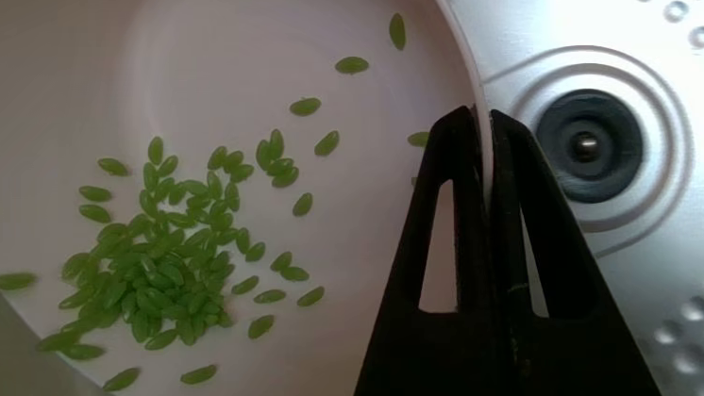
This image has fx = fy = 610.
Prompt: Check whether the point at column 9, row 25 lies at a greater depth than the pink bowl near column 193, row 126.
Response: No.

